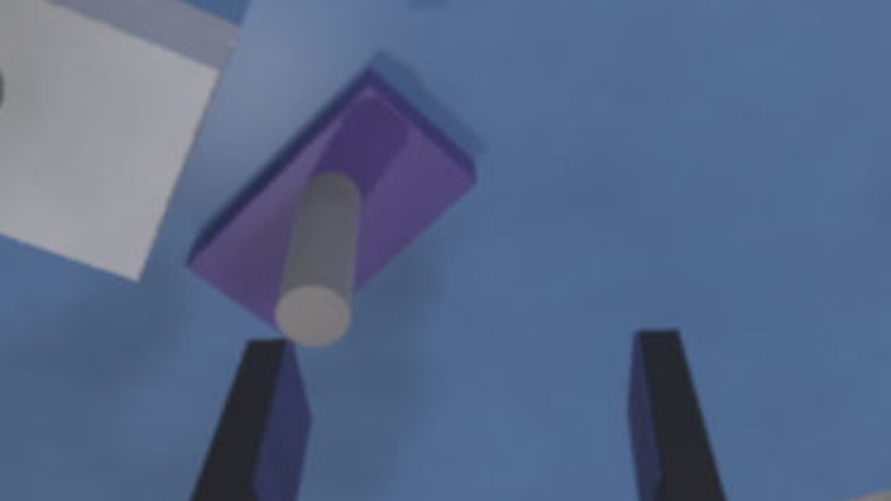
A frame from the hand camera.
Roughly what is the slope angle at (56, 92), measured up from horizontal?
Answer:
Approx. 0 deg
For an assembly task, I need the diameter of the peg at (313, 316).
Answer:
Approx. 16 mm
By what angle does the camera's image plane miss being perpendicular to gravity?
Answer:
Approx. 31 deg
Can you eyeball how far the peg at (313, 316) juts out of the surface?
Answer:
Approx. 55 mm
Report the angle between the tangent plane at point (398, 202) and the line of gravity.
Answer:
Approx. 90 deg
